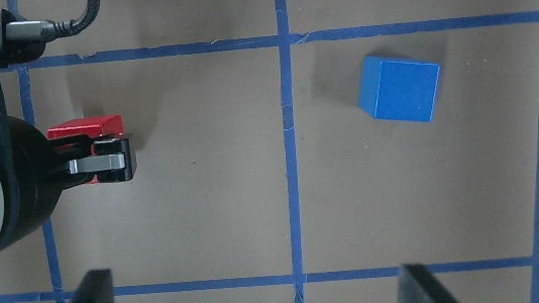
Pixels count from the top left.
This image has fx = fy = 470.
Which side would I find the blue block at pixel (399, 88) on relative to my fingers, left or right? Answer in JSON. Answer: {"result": "right"}
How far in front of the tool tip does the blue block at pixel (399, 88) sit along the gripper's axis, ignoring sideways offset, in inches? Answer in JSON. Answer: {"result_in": 9.1}
